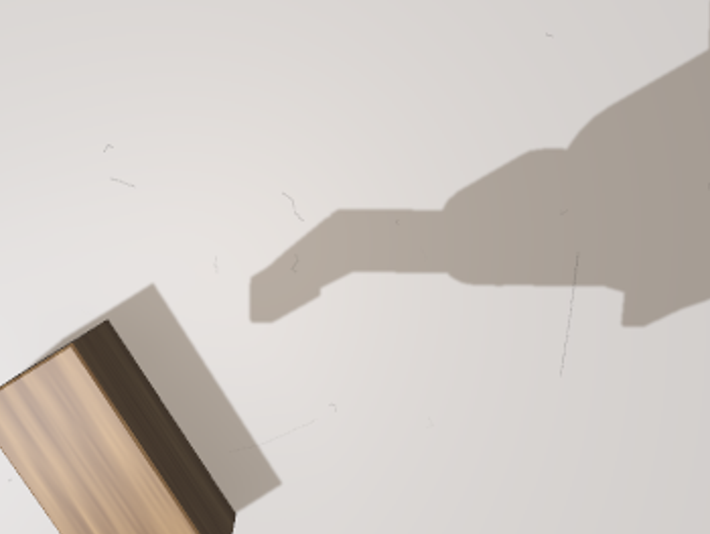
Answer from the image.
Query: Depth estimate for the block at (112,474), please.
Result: 7.0 inches
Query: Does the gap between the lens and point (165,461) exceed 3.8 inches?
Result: Yes
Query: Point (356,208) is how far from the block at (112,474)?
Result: 4.1 inches
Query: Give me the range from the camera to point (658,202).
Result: 8.6 inches
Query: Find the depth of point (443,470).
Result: 8.8 inches
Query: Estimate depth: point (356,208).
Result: 8.3 inches
